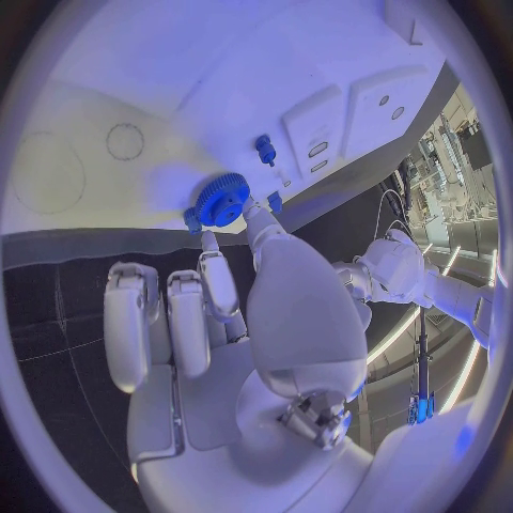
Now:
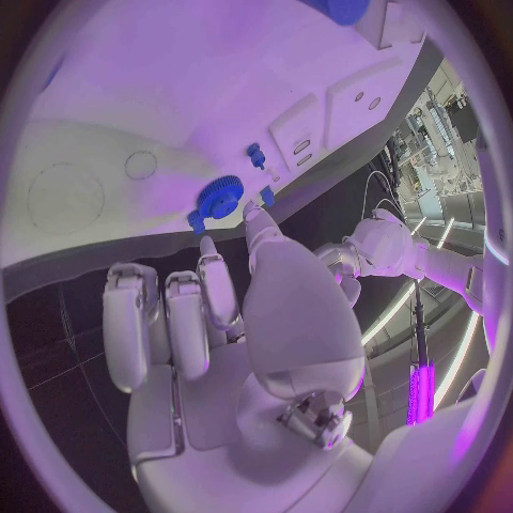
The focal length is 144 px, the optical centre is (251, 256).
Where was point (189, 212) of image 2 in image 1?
[185, 209]
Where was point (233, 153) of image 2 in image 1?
[239, 145]
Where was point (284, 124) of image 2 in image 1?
[301, 116]
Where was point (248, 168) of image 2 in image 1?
[255, 165]
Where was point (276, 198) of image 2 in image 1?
[284, 206]
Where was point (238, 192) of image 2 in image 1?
[243, 194]
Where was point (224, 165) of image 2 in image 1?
[228, 159]
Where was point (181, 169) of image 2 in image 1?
[174, 154]
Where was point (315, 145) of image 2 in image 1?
[333, 151]
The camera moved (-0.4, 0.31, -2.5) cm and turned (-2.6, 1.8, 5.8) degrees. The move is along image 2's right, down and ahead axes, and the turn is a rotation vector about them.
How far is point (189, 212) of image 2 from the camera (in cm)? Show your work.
In image 1: (185, 209)
Lens distortion: too large to triangulate
Estimated depth ≈ 17.1 cm
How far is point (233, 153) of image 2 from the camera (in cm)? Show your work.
In image 1: (239, 145)
Lens distortion: too large to triangulate
Estimated depth ≈ 12.2 cm
